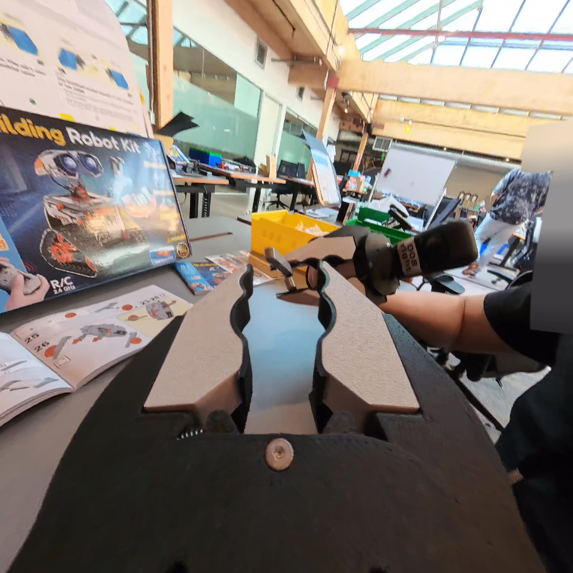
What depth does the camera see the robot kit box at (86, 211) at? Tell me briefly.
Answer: Looks like 13.5 in.
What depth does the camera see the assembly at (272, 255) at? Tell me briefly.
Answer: Looks like 6.5 in.
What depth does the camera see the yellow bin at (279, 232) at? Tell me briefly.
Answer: Looks like 24.6 in.
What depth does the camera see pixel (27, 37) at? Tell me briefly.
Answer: Looks like 13.3 in.
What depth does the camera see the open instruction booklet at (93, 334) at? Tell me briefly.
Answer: Looks like 11.3 in.
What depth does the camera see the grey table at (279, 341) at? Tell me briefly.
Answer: Looks like 14.5 in.
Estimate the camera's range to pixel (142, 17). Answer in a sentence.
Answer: I'd estimate 127.9 in.
